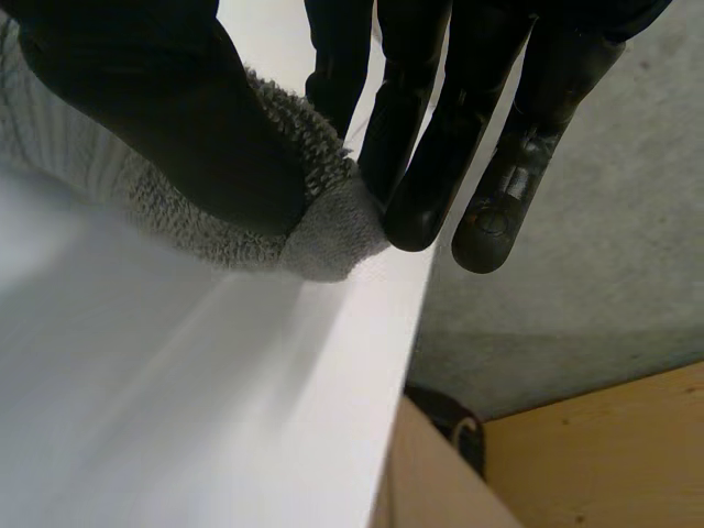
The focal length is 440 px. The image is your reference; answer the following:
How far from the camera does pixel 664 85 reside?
546mm

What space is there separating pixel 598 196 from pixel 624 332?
0.294 metres

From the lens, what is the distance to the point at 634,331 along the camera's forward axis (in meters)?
0.778

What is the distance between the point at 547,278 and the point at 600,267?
8.6 centimetres

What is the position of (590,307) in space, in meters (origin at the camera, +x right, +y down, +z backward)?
(0.438, 0.085, -0.780)

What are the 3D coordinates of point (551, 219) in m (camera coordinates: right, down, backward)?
(0.328, -0.066, -0.697)

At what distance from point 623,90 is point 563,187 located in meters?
0.150

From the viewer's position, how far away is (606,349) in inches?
32.33

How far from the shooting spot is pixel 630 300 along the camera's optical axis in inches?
29.17

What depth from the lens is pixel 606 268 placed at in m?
0.719

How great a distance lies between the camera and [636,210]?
64.6 centimetres

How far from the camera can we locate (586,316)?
2.608 ft

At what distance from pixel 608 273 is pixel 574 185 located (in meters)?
0.180

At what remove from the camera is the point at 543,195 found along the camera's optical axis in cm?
67.6

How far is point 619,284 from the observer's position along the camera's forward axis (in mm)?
729

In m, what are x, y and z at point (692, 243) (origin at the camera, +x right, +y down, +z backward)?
(0.520, -0.025, -0.648)

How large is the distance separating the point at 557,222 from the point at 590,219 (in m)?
0.047

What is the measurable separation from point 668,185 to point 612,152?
9.4 cm
